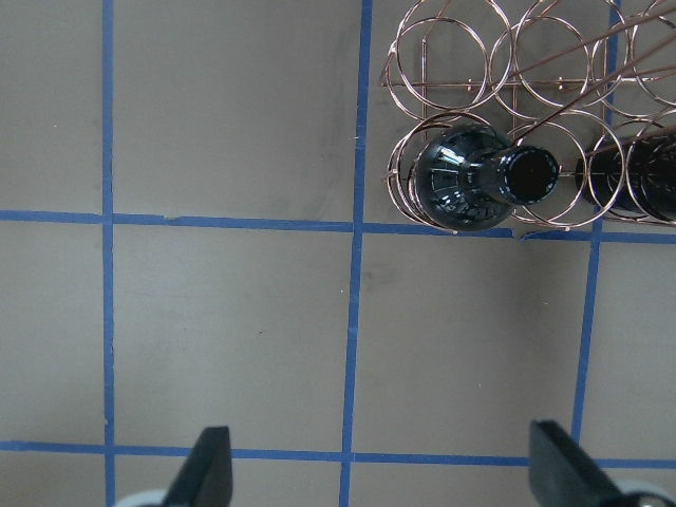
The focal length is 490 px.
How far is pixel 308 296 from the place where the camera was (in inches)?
19.19

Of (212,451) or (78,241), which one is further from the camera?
(78,241)

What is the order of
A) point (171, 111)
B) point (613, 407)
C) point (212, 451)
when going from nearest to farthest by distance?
point (212, 451)
point (171, 111)
point (613, 407)

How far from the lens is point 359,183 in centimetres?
47.6

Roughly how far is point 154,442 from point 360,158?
357 millimetres

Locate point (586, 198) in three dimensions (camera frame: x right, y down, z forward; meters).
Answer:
(0.229, -0.049, 0.461)

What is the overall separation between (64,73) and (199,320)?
0.268 meters

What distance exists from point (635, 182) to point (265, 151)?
12.42 inches

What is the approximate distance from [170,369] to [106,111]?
26.0 centimetres

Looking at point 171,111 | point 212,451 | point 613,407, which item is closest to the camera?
point 212,451

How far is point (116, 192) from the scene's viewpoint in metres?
0.474

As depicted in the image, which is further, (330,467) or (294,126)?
(330,467)

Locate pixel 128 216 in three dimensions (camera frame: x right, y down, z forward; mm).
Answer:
(-211, -33, 476)

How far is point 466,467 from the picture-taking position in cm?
50.9

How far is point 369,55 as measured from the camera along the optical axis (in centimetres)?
46.3

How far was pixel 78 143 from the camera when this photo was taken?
468mm

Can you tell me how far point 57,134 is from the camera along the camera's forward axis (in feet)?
1.532

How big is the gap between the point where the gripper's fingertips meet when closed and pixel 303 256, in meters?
0.332

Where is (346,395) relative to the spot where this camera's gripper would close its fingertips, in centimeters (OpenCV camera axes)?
(-0.8, 8.9, 34.0)

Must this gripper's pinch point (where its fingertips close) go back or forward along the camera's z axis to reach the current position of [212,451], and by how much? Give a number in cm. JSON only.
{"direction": "back", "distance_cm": 3.3}

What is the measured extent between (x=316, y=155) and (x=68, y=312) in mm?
292

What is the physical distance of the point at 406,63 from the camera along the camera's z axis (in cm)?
46.5

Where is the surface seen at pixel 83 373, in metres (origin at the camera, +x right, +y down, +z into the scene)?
(-0.264, 0.125, 0.494)

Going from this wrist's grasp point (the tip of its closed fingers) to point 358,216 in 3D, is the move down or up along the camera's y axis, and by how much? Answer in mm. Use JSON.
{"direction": "up", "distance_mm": 94}

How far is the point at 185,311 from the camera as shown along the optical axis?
19.20 inches

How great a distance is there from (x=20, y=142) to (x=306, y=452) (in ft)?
1.370
